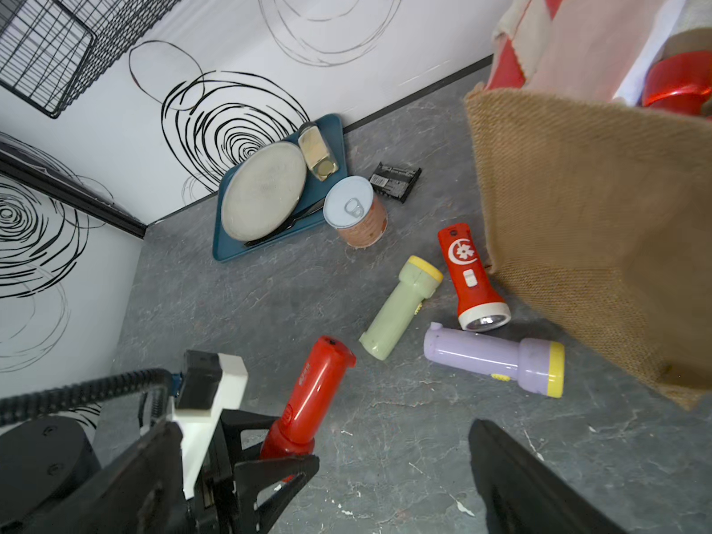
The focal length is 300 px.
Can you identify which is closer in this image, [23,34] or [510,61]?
[510,61]

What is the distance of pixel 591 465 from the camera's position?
27.7 centimetres

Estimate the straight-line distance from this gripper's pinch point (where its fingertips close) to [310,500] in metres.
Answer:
0.34

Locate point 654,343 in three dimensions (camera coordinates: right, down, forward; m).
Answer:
(0.237, 0.057, 0.266)

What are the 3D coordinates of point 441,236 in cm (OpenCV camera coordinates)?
(10.1, -3.4, 37.4)

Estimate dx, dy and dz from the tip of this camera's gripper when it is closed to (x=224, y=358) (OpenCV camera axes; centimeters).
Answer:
(-9.5, 1.7, 12.9)

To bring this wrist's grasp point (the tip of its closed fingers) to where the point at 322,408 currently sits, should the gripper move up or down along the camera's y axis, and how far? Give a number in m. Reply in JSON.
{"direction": "down", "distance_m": 0.066}

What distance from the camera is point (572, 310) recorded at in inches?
11.47

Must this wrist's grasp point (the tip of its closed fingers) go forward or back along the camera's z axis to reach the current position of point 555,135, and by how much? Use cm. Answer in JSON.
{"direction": "forward", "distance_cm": 6.5}

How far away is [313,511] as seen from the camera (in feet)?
1.15

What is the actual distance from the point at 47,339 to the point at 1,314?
87 mm

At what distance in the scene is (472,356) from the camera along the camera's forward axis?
1.014 ft

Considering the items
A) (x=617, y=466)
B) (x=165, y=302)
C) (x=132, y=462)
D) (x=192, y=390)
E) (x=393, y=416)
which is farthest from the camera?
(x=165, y=302)

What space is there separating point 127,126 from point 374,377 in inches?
25.17

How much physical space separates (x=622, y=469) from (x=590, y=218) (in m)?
0.21

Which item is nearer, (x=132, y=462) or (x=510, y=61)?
(x=132, y=462)

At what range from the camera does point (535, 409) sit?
0.999ft

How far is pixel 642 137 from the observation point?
5.37 inches

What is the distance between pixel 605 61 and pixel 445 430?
0.35 metres

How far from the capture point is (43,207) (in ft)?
1.98

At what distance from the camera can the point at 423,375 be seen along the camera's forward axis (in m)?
0.35

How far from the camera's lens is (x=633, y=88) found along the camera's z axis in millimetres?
322

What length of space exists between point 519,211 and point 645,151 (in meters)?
0.09

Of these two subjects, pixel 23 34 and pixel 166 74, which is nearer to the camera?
pixel 23 34

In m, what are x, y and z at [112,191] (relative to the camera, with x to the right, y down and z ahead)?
(-0.617, -0.179, 0.693)

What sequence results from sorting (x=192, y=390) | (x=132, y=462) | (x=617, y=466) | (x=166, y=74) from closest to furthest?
1. (x=132, y=462)
2. (x=192, y=390)
3. (x=617, y=466)
4. (x=166, y=74)

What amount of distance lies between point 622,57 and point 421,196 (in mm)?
220
